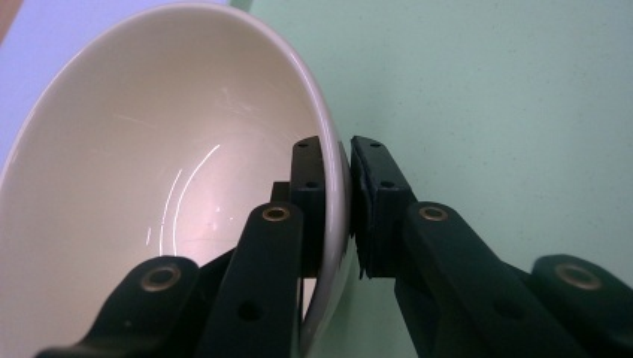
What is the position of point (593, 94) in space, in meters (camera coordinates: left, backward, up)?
(-0.114, -0.133, 0.035)

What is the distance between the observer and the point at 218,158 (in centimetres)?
16.5

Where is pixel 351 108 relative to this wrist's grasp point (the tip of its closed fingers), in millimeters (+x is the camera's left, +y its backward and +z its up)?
(-13, -53, 31)

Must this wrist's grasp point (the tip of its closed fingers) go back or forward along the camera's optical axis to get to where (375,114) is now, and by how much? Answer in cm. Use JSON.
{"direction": "forward", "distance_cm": 4.9}

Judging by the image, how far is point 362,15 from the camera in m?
0.174

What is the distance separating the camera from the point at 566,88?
0.136 m

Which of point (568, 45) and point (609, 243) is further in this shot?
point (568, 45)

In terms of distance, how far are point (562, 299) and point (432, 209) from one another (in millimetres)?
29

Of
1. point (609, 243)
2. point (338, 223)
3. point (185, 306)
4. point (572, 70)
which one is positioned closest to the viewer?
point (185, 306)

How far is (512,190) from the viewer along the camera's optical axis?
0.131 meters

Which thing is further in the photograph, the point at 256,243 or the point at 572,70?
the point at 572,70

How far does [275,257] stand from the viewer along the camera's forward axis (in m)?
0.063

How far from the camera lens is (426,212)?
0.077 m

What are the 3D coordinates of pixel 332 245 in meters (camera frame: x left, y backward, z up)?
(-0.004, -0.080, -0.016)

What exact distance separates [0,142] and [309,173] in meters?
0.264

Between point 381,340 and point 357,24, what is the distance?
15.4cm

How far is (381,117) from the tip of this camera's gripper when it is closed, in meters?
0.060

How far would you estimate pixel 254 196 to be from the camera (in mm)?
156

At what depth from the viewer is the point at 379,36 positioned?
0.551 ft

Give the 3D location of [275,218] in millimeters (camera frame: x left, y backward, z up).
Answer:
(10, -76, -9)

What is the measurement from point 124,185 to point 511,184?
17.6 cm

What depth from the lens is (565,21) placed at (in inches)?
5.71

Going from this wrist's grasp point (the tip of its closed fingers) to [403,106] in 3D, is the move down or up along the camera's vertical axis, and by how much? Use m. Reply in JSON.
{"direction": "up", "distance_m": 0.030}

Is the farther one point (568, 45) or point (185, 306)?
point (568, 45)

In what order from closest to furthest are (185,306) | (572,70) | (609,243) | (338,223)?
(185,306) → (338,223) → (609,243) → (572,70)

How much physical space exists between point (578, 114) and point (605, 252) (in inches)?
2.20
